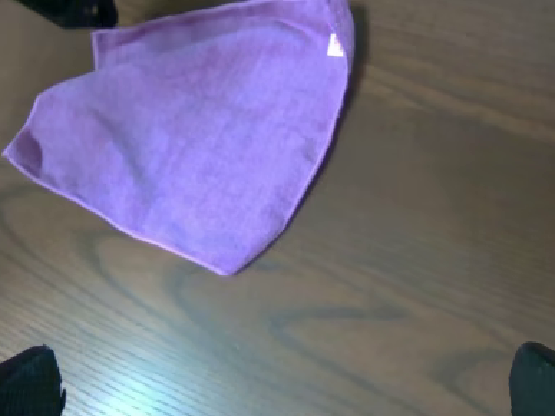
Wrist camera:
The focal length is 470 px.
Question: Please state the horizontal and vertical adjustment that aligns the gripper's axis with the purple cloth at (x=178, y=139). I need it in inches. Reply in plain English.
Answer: Move the gripper 3.9 in to the left and 2.1 in down.

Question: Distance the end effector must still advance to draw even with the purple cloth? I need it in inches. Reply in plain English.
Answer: That'd be 14.3 in.

